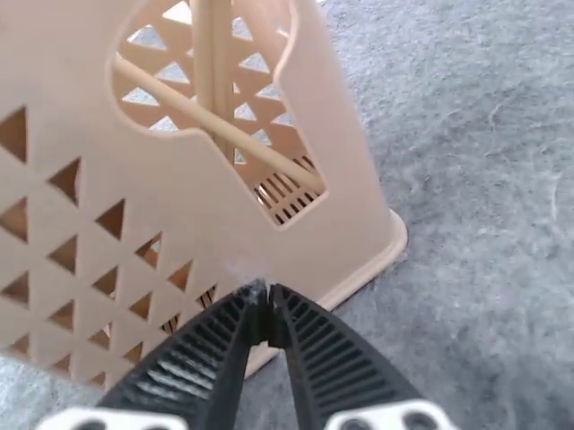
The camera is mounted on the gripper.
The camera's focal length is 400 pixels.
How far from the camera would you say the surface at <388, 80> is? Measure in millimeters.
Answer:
261 mm
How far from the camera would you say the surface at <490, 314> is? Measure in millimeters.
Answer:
147 mm
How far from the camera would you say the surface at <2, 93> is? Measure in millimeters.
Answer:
86 mm
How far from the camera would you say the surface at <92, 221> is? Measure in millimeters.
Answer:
111 mm
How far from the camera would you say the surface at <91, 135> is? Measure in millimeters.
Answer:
99 mm
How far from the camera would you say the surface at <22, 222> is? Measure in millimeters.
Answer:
104 mm
